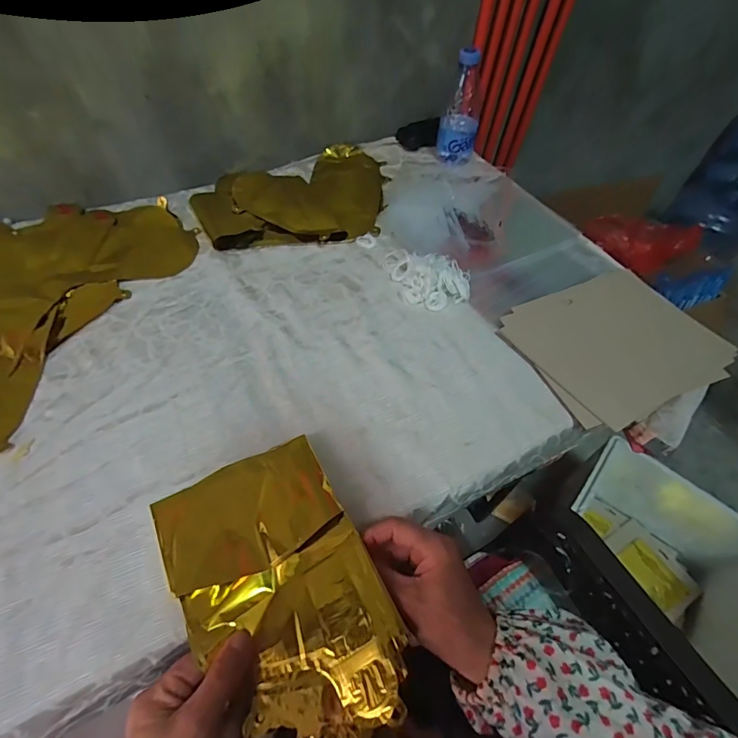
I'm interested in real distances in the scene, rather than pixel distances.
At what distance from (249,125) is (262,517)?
23.22 inches

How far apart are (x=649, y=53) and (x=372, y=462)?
128.1 cm

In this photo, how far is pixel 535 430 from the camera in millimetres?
419

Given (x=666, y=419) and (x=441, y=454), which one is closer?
(x=441, y=454)

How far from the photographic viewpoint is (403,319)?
1.687 feet

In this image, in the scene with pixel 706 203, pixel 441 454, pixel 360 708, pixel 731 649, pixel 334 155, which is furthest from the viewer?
pixel 706 203

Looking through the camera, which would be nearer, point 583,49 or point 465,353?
point 465,353

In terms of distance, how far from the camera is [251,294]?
532mm

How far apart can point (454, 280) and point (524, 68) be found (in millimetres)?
567

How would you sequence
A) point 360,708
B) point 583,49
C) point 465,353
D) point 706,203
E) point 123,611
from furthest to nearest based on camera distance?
point 706,203 > point 583,49 > point 465,353 > point 123,611 > point 360,708

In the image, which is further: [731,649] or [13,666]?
[731,649]

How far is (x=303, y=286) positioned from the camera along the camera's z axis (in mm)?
544

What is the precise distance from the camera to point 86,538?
33.6 cm

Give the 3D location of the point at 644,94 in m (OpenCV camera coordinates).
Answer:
(0.751, -0.747, 1.133)

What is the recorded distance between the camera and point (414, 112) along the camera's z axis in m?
0.74

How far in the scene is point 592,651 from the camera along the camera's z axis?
30.0cm

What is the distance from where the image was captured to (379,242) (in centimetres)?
60.1

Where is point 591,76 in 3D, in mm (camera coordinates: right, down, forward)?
(559, -735, 1046)

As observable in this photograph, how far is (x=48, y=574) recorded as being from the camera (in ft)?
1.04

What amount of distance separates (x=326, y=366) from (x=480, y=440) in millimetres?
183

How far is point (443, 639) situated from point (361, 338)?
1.017 feet

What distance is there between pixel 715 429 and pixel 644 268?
22.35 inches

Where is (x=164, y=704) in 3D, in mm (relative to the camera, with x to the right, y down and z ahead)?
(-127, 208, 259)
